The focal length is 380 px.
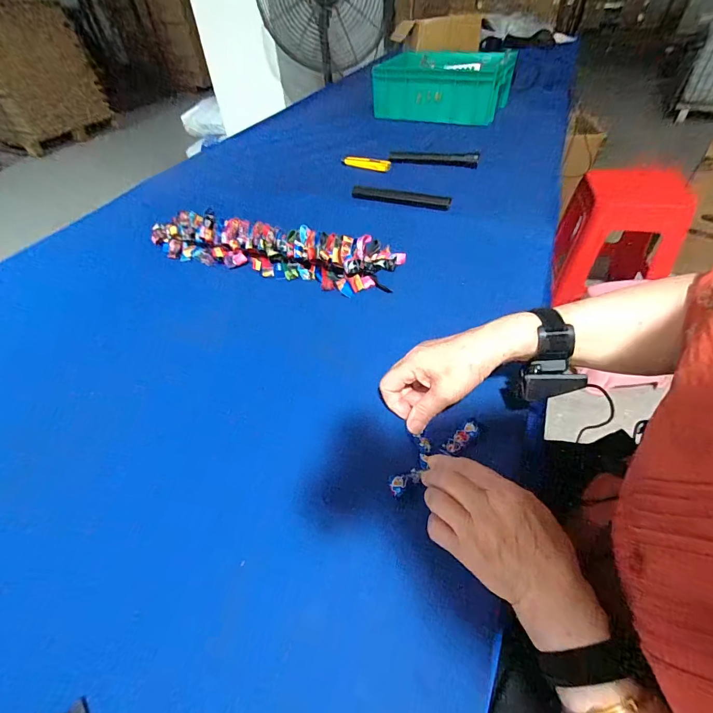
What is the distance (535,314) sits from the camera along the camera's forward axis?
1.267ft

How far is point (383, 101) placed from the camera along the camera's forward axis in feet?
4.11

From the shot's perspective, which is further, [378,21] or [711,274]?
[378,21]

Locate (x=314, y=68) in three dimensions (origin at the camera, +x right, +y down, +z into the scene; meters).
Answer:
(-0.190, -1.309, 1.725)

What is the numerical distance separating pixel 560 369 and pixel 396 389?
17.1 centimetres

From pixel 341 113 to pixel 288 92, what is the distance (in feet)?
2.64

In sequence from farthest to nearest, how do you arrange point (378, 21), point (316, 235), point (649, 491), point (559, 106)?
point (378, 21)
point (559, 106)
point (316, 235)
point (649, 491)

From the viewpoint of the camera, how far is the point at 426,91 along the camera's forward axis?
1.21m

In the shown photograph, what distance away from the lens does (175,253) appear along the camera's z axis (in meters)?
0.73

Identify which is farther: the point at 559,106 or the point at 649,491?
the point at 559,106

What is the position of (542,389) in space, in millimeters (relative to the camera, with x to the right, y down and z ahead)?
(193, 35, 394)

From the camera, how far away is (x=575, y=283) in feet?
4.95

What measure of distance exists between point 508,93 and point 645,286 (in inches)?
48.91

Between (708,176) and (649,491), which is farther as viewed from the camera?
(708,176)

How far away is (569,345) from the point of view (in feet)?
1.24

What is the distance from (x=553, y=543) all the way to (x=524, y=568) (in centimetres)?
3.2

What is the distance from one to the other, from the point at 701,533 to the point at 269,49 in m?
2.16

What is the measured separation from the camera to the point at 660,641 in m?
0.21

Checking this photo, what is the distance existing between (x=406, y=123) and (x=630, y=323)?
3.924 ft

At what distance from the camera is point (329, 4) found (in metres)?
1.52

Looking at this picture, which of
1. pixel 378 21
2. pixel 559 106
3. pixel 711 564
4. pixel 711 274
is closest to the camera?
pixel 711 564

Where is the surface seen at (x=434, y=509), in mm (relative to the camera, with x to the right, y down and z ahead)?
(68, 134, 331)

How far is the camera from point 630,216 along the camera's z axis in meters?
1.35
